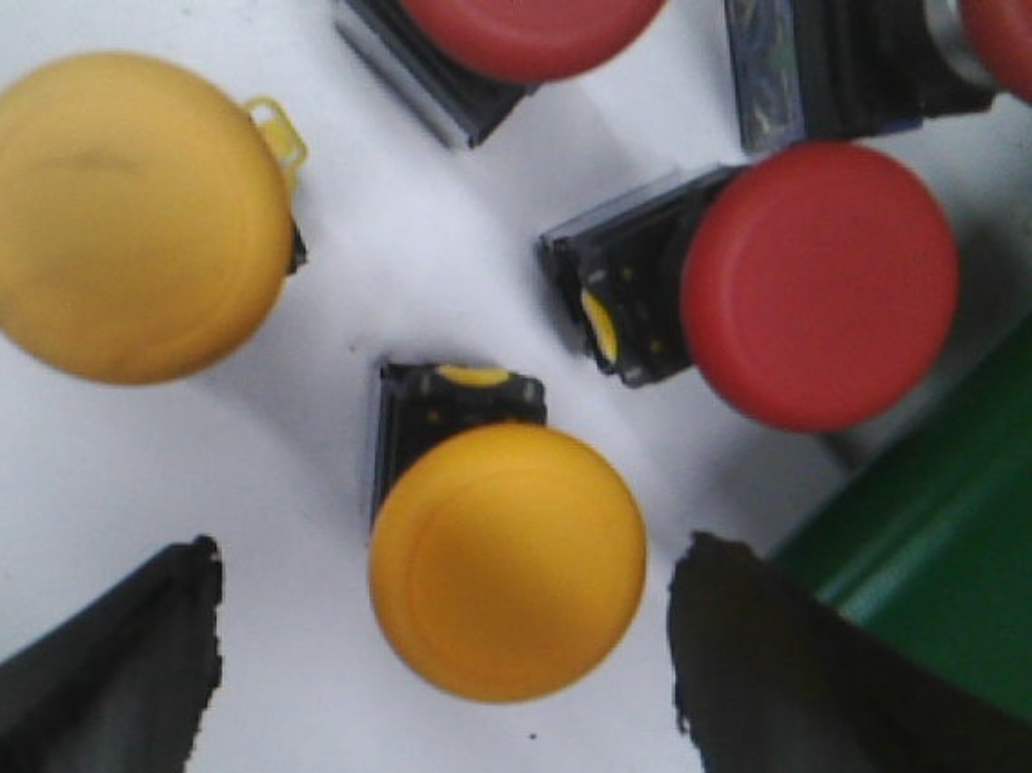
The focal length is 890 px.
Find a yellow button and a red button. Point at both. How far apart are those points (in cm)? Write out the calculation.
Yellow button: at (505, 562), depth: about 11.7 cm
Red button: at (818, 281), depth: about 11.8 cm
Offset across the image: about 5.5 cm
Depth offset = 11.8 - 11.7 = 0.1 cm
Total distance = sqrt(offset across the image^2 + depth offset^2) = sqrt(5.5^2 + 0.1^2) = 5.5 cm
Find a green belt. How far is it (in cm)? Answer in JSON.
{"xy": [941, 528], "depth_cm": 13.6}
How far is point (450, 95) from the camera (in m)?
0.150
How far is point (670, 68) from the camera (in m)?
0.187
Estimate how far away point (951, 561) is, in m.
0.136
